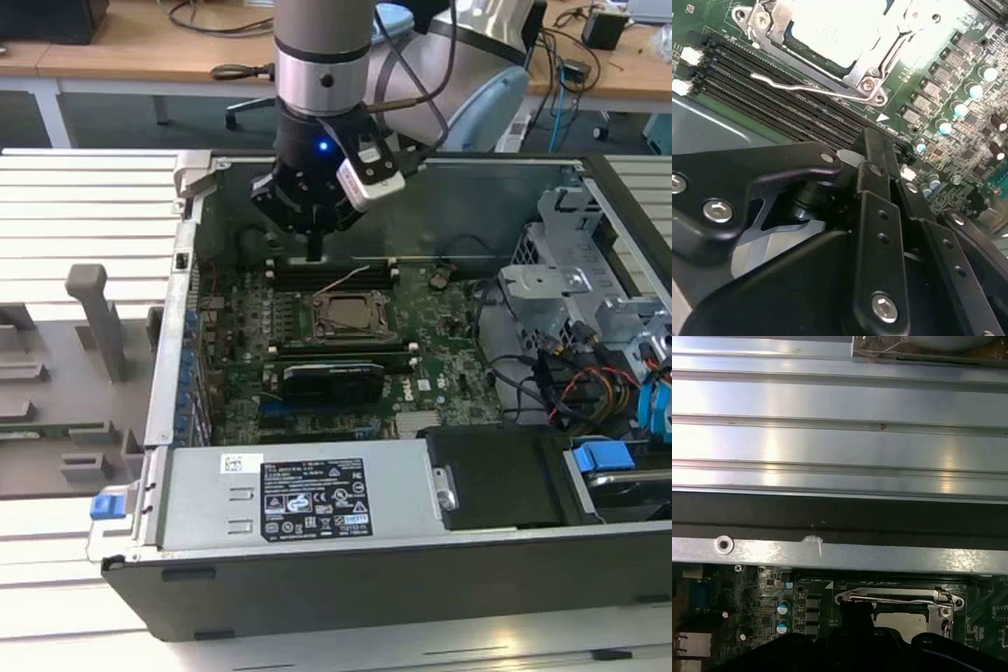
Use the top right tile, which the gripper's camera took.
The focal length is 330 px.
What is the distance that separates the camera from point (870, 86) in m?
0.20

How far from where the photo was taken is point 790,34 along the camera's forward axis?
7.22 inches

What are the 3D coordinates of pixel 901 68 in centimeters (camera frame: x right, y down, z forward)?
(3.7, -6.1, 19.6)

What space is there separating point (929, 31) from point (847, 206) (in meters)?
0.13

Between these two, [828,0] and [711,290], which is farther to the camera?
[828,0]

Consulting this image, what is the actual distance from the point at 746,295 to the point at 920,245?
0.05 m

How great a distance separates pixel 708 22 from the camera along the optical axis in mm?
187

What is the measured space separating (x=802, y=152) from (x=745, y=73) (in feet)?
0.37

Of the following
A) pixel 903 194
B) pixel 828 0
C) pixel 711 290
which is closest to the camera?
pixel 711 290

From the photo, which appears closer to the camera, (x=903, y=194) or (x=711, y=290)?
(x=711, y=290)

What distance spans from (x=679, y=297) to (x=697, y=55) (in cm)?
15.4

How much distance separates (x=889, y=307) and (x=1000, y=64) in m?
0.18

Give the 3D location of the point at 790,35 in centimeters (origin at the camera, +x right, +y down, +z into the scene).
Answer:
(-2.8, -7.5, 18.4)

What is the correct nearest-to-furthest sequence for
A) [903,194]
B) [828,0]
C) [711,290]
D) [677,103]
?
1. [711,290]
2. [903,194]
3. [828,0]
4. [677,103]

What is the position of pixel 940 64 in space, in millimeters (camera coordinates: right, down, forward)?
(61, -62, 194)

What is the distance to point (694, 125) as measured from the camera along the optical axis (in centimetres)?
21.0

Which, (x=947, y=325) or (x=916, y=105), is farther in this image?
(x=916, y=105)

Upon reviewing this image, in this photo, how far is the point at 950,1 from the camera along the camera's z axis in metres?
0.18

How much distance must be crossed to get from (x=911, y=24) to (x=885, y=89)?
0.04 m

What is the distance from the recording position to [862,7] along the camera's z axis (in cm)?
17.3

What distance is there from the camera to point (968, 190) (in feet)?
0.80

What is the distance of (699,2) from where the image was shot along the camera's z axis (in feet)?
0.60

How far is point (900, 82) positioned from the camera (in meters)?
0.20
